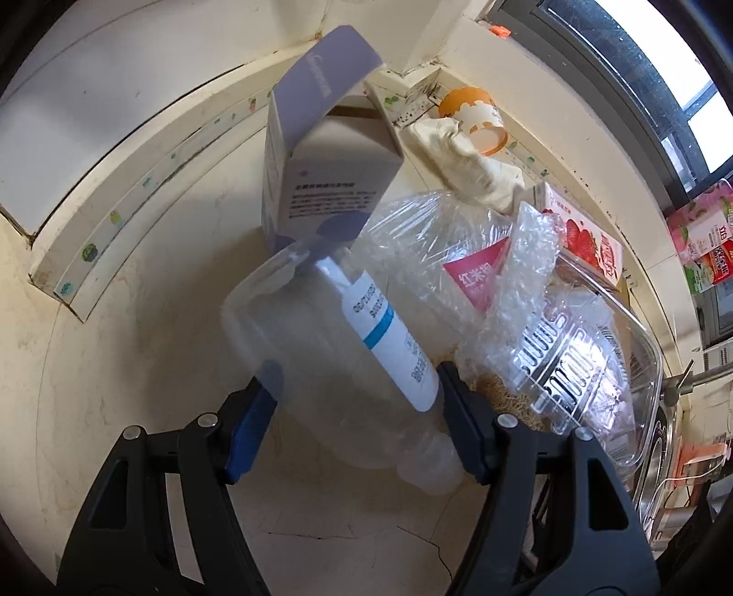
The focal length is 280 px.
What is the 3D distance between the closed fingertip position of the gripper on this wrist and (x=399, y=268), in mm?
72

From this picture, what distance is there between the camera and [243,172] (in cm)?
17.5

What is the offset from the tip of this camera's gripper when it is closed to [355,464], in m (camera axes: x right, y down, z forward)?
(-0.003, 0.059, 0.003)

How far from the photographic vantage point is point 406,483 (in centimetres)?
14.1

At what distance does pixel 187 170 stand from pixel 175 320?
0.105 metres

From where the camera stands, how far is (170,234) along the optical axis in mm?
145

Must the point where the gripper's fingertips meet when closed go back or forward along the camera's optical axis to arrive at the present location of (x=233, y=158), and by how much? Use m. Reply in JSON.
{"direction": "forward", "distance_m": 0.046}

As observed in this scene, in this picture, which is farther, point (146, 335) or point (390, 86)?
point (390, 86)

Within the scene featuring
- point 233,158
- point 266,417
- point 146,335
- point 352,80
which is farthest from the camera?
point 233,158

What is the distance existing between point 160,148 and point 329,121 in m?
0.132

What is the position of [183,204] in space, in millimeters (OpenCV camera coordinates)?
(-117, -57, 153)

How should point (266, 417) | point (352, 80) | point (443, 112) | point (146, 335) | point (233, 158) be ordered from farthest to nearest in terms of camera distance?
point (443, 112) > point (233, 158) > point (146, 335) > point (266, 417) > point (352, 80)

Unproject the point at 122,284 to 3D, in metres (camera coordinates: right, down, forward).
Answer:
(-0.143, -0.005, 0.124)

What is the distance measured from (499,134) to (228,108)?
0.264 metres

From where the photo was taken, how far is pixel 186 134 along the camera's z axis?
0.141m

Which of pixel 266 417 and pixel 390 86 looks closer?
pixel 266 417

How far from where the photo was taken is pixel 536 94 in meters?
0.255

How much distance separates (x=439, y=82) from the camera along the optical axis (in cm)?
29.7

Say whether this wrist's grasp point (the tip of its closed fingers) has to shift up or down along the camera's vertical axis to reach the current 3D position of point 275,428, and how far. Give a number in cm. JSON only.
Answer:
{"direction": "down", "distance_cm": 3.8}

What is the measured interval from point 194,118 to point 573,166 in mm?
462

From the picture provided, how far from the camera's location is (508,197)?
0.228 m

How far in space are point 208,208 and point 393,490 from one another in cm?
20.9

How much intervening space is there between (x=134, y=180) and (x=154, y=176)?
17 mm

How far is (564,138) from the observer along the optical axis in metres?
0.280

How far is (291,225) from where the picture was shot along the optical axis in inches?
4.44

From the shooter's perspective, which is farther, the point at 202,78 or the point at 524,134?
the point at 524,134

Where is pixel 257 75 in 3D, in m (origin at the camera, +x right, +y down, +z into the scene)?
(-0.082, -0.169, 0.162)
